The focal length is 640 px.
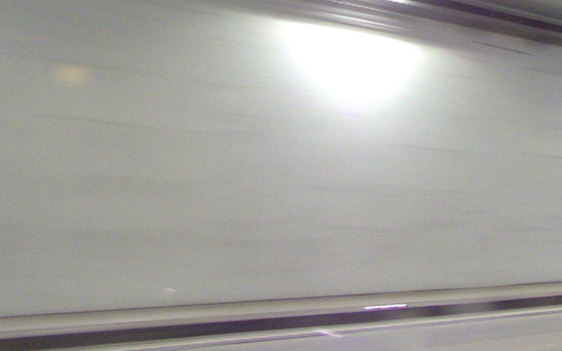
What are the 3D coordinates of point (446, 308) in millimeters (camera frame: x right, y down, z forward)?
(2313, 1787, 8718)

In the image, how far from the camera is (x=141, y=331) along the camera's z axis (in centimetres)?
745

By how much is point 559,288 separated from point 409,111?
409cm

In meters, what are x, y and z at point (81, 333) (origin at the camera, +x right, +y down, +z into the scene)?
(-2.30, 1.77, 7.73)

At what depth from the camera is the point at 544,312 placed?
9.15m

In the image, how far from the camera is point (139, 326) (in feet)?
26.4

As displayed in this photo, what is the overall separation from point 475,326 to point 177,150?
450cm

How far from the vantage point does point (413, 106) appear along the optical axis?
1030 centimetres

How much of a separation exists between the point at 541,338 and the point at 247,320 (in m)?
3.62

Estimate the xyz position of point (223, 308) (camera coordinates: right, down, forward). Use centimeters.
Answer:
(-76, 174, 877)

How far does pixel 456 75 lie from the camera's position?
35.1 feet

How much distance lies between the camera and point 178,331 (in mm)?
7562

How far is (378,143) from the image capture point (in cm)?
1002

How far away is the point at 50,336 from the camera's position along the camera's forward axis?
7472mm

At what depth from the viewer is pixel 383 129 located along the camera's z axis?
10021mm

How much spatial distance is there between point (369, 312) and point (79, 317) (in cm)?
375
